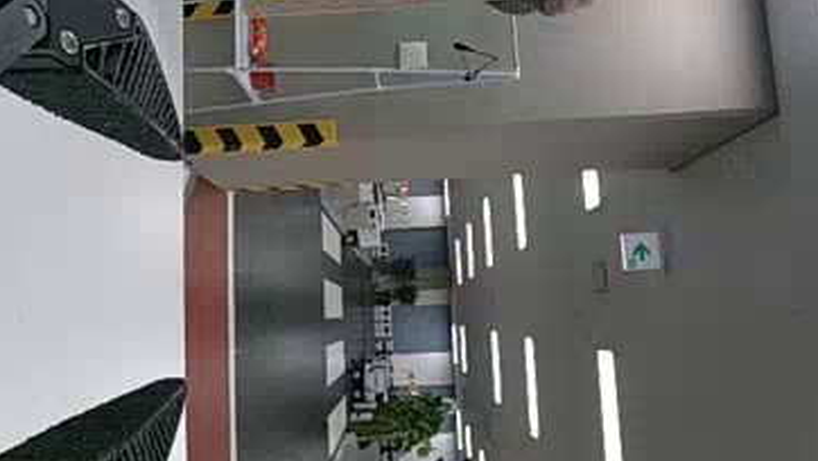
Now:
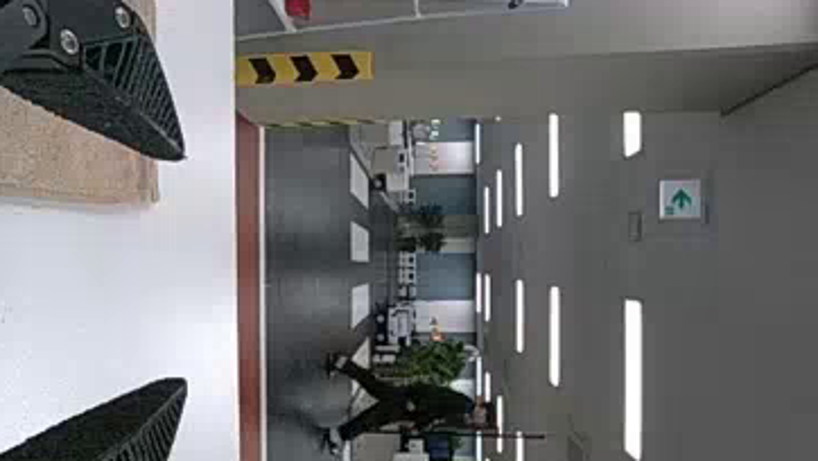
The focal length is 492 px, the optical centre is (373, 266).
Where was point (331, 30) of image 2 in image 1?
[297, 101]
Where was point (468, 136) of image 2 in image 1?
[437, 191]
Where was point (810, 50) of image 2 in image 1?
[744, 115]
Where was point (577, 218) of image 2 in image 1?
[545, 269]
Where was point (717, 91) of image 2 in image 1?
[665, 151]
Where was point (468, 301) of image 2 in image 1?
[445, 353]
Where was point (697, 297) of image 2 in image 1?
[665, 346]
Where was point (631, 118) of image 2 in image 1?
[589, 175]
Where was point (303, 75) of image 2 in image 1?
[270, 144]
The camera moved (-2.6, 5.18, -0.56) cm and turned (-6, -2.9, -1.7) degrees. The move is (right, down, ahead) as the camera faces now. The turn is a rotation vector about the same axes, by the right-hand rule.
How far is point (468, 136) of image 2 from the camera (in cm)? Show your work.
Same point in image 1: (437, 191)
Lens distortion: small
With the camera's turn undone = (437, 191) rotated by (6, 2.9, 1.7) degrees = (467, 139)
Shift in y = 139 - 136 = 3 px, too small to triangulate
Estimated depth: about 869.8 cm
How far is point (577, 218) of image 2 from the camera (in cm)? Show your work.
Same point in image 1: (545, 269)
Lens distortion: small
With the camera's turn undone = (545, 269) rotated by (6, 2.9, 1.7) degrees = (575, 222)
Shift in y = 222 - 218 = 4 px, too small to triangulate
Estimated depth: about 542.0 cm
